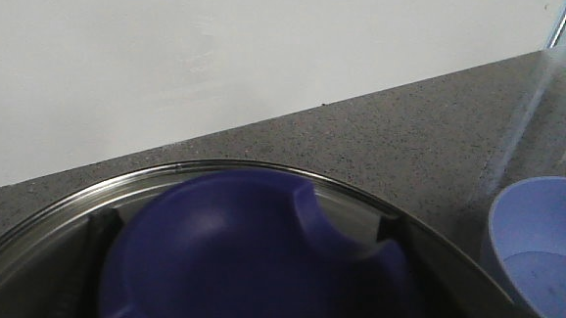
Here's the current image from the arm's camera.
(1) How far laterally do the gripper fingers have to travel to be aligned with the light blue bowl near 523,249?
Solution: 19.0 centimetres right
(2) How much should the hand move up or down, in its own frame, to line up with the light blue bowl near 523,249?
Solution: 13.7 centimetres down
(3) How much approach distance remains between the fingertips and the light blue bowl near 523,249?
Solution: roughly 18.3 centimetres
